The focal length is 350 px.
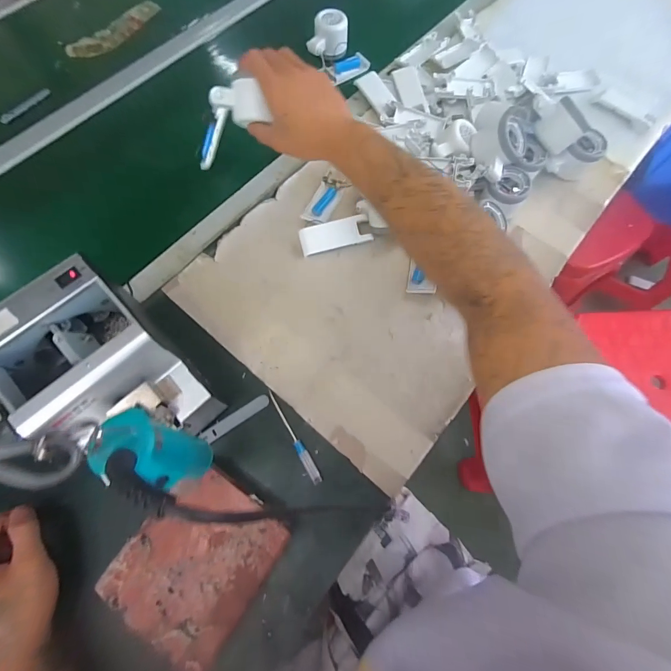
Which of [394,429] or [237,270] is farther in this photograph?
[237,270]

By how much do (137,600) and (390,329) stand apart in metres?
0.390

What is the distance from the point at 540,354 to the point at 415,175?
0.653 feet

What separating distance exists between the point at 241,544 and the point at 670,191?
3.630 feet

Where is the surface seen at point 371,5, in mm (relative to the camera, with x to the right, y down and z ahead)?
(167, -1536, 1607)

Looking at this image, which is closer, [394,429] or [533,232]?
[394,429]

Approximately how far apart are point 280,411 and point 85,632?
0.271 metres

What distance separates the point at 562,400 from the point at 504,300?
0.082 meters

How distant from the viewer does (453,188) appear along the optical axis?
1.041 feet

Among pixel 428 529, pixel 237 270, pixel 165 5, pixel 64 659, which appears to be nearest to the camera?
pixel 64 659

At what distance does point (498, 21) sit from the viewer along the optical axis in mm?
699

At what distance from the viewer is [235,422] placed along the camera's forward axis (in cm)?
42.1

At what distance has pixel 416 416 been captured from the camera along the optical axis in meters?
0.435

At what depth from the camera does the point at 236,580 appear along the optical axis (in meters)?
0.339

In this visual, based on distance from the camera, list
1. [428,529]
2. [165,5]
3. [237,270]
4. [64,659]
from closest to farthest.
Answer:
[64,659]
[237,270]
[428,529]
[165,5]

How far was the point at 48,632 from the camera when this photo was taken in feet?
1.049

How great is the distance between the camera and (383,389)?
0.442 m

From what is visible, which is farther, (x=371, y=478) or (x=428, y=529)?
(x=428, y=529)

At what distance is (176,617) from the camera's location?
32.8 centimetres

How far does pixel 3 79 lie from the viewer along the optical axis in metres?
0.728

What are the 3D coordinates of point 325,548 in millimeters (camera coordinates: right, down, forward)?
(-11, 230, 378)

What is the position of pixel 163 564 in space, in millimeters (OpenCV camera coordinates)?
(-168, 223, 340)

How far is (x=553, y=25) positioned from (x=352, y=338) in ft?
2.551
